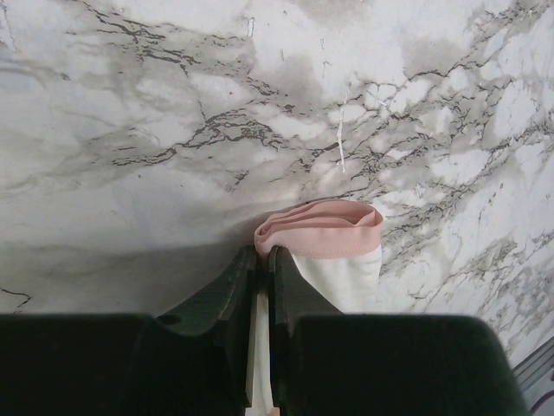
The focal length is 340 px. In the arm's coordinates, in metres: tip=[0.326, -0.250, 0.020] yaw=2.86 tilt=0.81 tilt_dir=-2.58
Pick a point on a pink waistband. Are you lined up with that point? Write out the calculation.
Pink waistband: pixel (330, 229)
Going straight down, the gripper lands at: (255, 249)
Offset right in the picture ≈ 0.029 m
Offset up in the picture ≈ 0.009 m
Picture right, in the arm's axes = (cos(yaw), sin(yaw)) = (cos(2.86), sin(2.86)) = (-0.961, 0.278)
Picture up, in the arm's axes = (-sin(yaw), cos(yaw)) = (-0.278, -0.961)
Move = offset right × picture right + offset up × picture up = 0.029 × (-0.961, 0.278) + 0.009 × (-0.278, -0.961) = (-0.030, -0.001) m
New position = tip + move = (0.326, -0.250) + (-0.030, -0.001) = (0.296, -0.251) m
Distance to move = √((-0.030)² + (-0.001)²) = 0.030 m
Lined up (within 0.02 m)? 0.030 ≥ 0.02, so no
